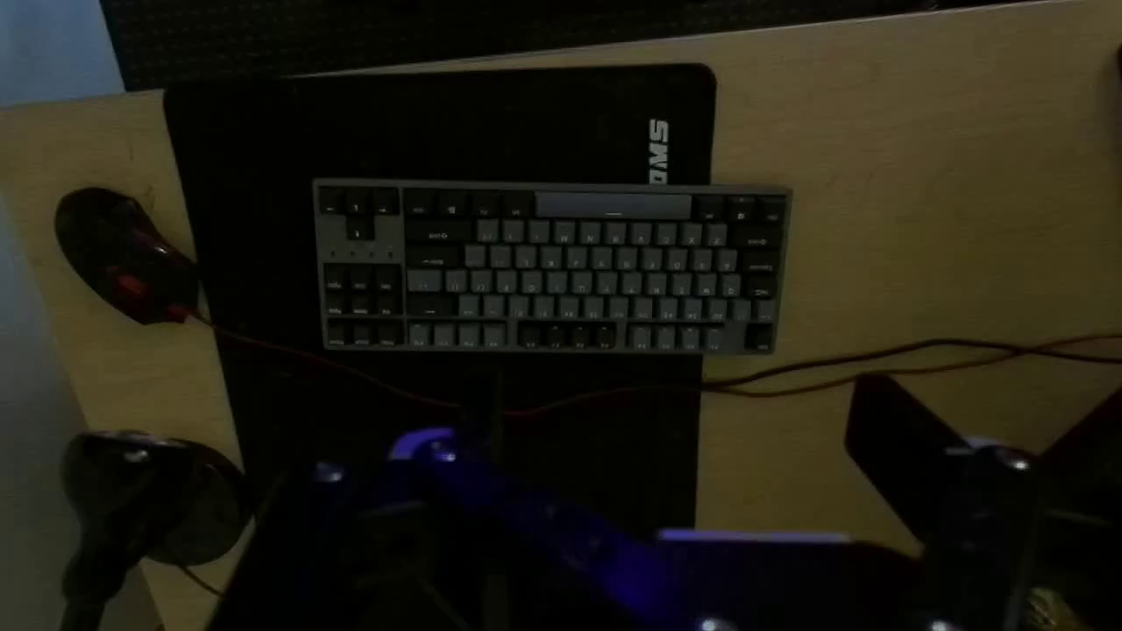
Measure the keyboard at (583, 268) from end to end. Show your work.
True span ≈ 35.9 cm
Opposite edges: (317, 263), (782, 273)
Span in pixels = √((782 - 317)² + (273 - 263)²) = 465 px
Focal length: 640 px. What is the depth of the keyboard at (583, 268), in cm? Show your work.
Depth = focal length × true span / span in pixels = 640 × 35.9 / 465 = 49.4 cm
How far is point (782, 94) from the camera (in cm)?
47.8
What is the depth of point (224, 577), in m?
0.612
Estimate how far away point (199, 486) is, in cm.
56.2
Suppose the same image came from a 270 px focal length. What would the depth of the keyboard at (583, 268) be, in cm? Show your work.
Depth = focal length × true span / span in pixels = 270 × 35.9 / 465 = 20.8 cm
